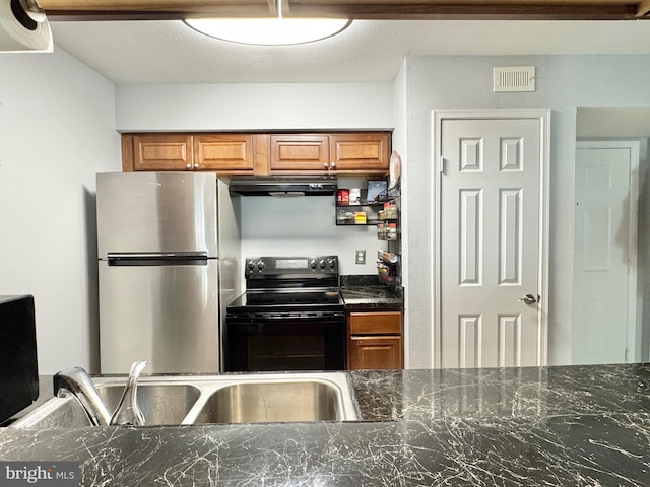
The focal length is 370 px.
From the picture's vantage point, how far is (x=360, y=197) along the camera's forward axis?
310 centimetres

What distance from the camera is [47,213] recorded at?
206 centimetres

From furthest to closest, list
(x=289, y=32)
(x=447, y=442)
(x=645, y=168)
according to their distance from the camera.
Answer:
1. (x=645, y=168)
2. (x=289, y=32)
3. (x=447, y=442)

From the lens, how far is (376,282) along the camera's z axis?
3.21 metres

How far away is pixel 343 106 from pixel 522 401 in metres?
2.30

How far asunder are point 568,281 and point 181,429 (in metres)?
2.51

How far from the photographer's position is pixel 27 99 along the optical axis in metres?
1.92

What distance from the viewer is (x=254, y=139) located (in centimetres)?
279

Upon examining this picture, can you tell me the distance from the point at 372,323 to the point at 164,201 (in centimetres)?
159

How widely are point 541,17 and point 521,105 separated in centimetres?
164

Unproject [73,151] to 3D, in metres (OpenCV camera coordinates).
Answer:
(-1.55, -0.57, 2.28)

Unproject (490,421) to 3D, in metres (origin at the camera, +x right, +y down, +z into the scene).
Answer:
(0.33, 0.35, 0.73)

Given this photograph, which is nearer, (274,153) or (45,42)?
(45,42)

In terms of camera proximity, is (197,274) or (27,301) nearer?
(27,301)

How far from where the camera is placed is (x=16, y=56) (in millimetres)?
1845

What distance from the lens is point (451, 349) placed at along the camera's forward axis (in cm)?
237

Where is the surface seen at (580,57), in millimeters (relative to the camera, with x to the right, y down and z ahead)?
(1606, -1172, 2332)

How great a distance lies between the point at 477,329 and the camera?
238 centimetres

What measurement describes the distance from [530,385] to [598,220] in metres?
2.66

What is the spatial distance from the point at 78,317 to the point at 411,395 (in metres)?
2.19

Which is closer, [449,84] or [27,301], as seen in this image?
[27,301]

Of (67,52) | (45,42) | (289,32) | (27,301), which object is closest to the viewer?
(45,42)

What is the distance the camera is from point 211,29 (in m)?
1.83
